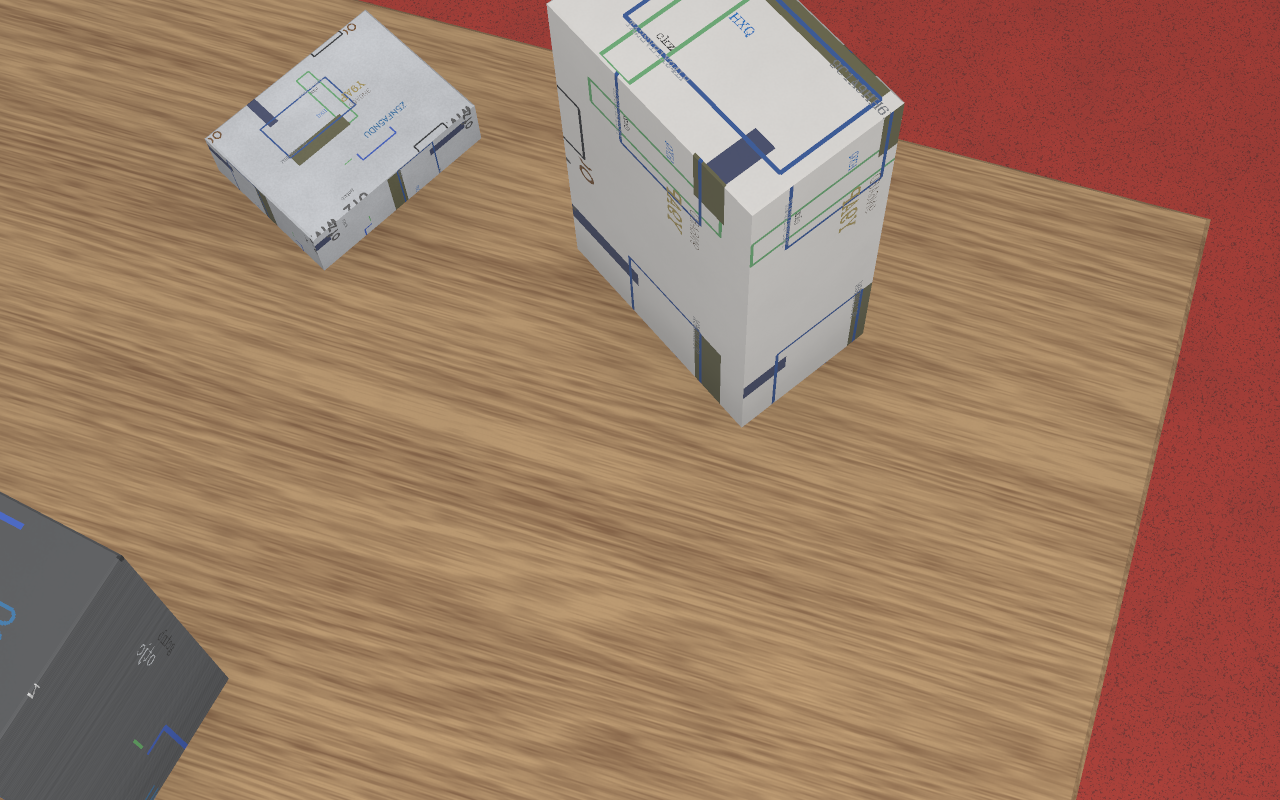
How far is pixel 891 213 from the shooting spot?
0.76 meters

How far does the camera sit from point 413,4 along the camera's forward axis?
1555 mm

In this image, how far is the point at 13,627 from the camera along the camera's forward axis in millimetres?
552

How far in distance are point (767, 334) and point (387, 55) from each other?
0.699 ft

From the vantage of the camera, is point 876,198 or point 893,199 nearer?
point 876,198

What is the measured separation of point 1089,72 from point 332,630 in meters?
1.00

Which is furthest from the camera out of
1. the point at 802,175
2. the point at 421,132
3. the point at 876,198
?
the point at 421,132

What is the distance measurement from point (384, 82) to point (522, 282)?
0.10 meters

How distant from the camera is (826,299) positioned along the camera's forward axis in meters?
0.67

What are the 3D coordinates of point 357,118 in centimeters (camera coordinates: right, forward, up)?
(-11.2, 75.1, 11.2)

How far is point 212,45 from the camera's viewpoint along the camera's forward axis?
799 mm

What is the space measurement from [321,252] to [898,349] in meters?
0.23

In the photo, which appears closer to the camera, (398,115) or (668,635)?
(668,635)

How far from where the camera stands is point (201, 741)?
2.228ft

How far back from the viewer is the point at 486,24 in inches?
60.81

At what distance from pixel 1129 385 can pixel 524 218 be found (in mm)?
246

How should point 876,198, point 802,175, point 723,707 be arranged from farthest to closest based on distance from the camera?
point 723,707 > point 876,198 > point 802,175

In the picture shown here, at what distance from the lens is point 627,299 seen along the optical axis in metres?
0.74

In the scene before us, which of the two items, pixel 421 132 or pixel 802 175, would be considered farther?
pixel 421 132

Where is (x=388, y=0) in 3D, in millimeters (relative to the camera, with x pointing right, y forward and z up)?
(-207, 1557, 329)

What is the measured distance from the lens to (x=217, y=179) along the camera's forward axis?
2.534 feet

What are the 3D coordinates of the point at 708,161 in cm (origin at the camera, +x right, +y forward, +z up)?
(2.1, 57.6, 7.3)

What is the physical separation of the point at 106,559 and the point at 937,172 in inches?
14.64
